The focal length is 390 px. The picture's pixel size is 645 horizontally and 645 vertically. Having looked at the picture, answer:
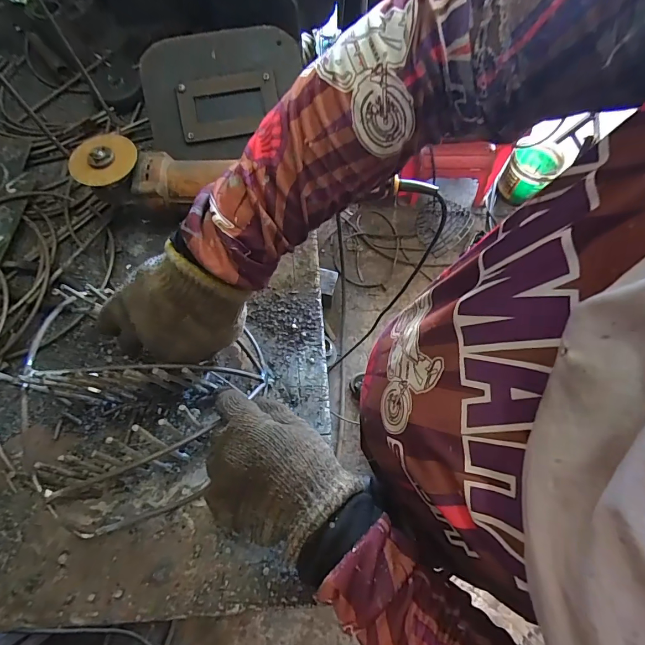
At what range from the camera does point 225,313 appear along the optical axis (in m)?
0.315

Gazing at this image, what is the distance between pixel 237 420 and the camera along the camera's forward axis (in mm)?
318

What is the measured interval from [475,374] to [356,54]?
0.683 ft

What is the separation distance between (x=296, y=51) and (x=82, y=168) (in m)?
0.321

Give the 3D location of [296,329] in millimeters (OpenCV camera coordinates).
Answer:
(-29, 9, 441)

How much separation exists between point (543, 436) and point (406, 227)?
141.0 centimetres

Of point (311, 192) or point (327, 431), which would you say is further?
point (327, 431)

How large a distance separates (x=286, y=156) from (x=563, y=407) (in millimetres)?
212

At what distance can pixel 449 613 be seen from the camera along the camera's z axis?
267 mm

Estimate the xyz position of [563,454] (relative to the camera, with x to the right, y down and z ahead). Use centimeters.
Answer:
(10.5, 5.8, 16.9)

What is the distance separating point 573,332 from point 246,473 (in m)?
0.240

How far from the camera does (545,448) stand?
0.577ft

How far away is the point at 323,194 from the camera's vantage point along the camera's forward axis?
26.4cm

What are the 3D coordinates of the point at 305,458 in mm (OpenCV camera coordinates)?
(-14, 108, 306)

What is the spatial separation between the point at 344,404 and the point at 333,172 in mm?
1089

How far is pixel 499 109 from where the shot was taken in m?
0.215

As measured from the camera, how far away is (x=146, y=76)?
0.514 metres

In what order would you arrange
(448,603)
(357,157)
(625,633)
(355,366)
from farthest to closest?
1. (355,366)
2. (448,603)
3. (357,157)
4. (625,633)

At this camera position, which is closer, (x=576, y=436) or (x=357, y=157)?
(x=576, y=436)

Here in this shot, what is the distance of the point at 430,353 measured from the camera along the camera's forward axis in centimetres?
28.5

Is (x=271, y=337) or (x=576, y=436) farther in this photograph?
(x=271, y=337)

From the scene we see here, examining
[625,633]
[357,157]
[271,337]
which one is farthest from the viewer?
[271,337]

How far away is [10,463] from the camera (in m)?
0.390
